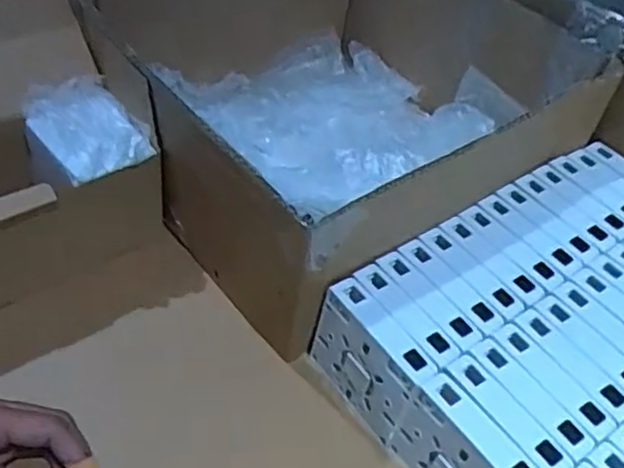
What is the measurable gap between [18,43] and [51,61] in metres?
0.026

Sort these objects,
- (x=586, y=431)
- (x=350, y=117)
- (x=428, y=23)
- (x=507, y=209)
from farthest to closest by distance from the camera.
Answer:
(x=428, y=23) > (x=350, y=117) > (x=507, y=209) > (x=586, y=431)

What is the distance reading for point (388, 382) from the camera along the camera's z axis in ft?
1.391

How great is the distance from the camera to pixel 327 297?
44.2cm

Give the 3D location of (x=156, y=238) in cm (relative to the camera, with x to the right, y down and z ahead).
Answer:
(-12.4, 0.4, 51.8)

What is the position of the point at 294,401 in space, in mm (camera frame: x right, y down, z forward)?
(-12, 116, 454)

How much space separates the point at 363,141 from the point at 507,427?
0.290 m

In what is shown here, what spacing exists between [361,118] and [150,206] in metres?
0.221

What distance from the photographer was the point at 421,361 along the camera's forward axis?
40.8 centimetres

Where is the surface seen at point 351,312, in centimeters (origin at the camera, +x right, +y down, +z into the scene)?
(2.6, 5.1, 42.9)

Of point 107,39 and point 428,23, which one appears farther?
point 428,23

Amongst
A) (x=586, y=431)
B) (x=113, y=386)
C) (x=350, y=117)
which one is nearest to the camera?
(x=586, y=431)

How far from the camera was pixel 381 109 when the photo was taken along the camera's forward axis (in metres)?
0.661

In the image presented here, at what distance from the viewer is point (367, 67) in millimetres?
684

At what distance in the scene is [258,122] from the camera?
599 mm

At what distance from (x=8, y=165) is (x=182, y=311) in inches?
6.63

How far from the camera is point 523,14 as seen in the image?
607 millimetres

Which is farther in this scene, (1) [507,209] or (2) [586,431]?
(1) [507,209]

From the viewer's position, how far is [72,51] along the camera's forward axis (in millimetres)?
503

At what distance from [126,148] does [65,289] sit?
0.125 meters

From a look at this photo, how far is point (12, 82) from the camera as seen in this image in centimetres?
48.1

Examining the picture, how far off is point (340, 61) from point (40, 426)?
20.01 inches
